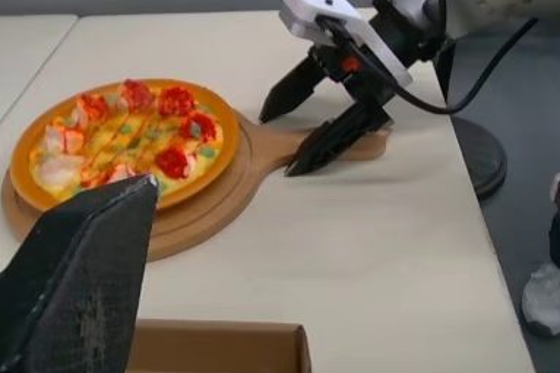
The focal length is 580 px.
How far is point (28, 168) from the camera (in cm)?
42.5
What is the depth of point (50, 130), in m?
0.442
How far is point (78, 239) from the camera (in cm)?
7.0
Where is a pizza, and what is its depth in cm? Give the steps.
Position in the image: (126, 130)
Opposite edges: (36, 143), (222, 133)
Size in the image = √((222 - 36)² + (143 - 133)²) = 186 px
Real size ≈ 14.6 cm
Distance = focal length · real size / size in the image = 580 · 14.6 / 186 = 45.5 cm
